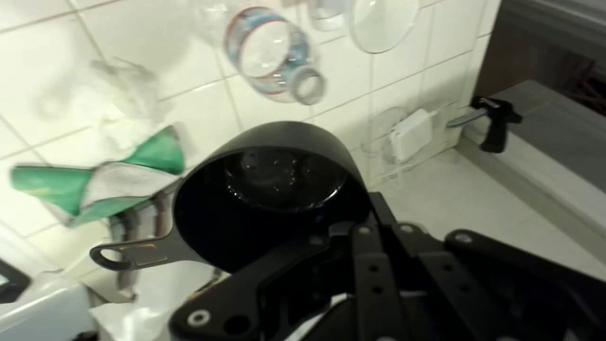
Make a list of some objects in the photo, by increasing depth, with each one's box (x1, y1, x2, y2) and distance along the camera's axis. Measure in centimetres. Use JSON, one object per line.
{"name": "clear plastic bottle", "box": [192, 0, 325, 105], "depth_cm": 28.2}
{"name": "crumpled plastic bag", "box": [89, 261, 214, 341], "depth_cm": 33.9}
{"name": "crumpled plastic bag", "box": [70, 58, 166, 160], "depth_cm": 36.6}
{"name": "green and white cloth", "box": [10, 126, 185, 227], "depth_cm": 41.9}
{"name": "black handled tool", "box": [446, 96, 523, 153], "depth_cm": 72.5}

